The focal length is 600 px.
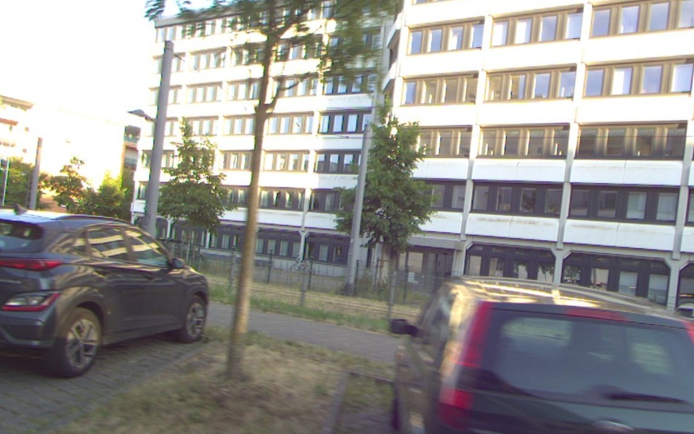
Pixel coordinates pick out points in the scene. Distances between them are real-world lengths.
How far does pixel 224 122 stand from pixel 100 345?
180ft

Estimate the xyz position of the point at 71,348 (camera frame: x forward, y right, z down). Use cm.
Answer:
(619, -267, 126)

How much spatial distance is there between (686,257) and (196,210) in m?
25.7

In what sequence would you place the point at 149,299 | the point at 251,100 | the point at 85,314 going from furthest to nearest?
the point at 149,299 → the point at 85,314 → the point at 251,100

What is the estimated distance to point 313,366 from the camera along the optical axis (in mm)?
7601

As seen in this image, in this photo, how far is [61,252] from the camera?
247 inches

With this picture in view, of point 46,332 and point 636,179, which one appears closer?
point 46,332

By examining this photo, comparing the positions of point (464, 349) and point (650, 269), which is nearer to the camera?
point (464, 349)

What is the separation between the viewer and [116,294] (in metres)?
6.86

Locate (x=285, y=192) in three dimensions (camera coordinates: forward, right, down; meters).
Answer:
(53.92, -5.16, -2.00)

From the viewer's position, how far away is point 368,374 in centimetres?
709

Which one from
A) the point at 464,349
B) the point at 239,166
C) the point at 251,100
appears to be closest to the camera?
the point at 464,349

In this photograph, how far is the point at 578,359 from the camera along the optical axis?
2.63 metres

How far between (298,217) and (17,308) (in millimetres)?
46279

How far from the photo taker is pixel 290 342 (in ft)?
29.0

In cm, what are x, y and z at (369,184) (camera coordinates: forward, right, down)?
(2769, 109, -139)

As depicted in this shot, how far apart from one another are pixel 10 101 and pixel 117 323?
304 ft

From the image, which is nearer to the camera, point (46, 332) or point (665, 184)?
point (46, 332)

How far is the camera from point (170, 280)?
8.12 m

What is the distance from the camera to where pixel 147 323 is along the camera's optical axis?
758 cm

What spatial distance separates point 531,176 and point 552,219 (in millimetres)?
2661

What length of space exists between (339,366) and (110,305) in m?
2.68

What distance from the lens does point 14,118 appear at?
88.3 m
